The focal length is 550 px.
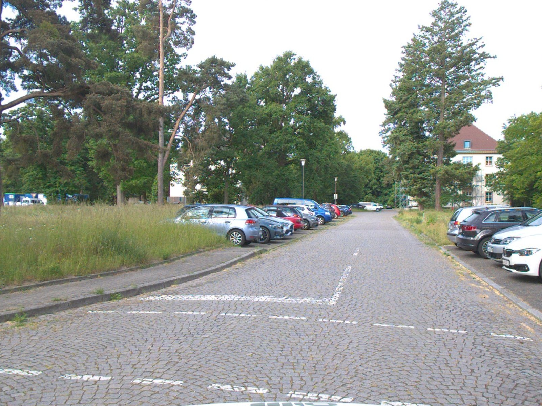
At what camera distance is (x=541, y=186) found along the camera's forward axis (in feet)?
73.4

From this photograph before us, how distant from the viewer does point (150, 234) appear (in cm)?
1454

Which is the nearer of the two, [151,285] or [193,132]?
[151,285]

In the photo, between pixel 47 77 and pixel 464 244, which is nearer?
pixel 464 244

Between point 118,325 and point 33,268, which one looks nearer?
point 118,325

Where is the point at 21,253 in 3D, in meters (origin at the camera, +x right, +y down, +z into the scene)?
(-4.58, 0.89, 9.98)

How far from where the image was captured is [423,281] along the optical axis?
37.4 ft

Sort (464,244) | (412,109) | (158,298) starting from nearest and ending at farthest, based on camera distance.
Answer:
1. (158,298)
2. (464,244)
3. (412,109)

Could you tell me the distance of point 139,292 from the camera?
388 inches

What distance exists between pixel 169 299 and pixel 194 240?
22.7ft

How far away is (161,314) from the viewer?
7965mm

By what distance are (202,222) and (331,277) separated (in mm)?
7412

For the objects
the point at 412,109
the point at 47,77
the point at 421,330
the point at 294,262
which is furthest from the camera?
the point at 412,109

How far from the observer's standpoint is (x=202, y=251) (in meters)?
16.0

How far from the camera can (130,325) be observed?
7.12 m

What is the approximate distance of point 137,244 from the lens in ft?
42.3

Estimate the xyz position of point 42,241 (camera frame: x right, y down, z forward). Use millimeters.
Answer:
(-4749, 766, 11311)

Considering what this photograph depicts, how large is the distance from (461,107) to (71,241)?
73.1 metres

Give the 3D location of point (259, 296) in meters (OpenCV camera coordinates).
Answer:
(-0.20, 1.53, 9.32)

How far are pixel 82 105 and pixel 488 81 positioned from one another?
7005 cm

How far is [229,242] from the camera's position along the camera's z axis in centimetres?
1875

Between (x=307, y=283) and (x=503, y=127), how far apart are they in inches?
590

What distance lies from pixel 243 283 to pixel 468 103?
7342cm
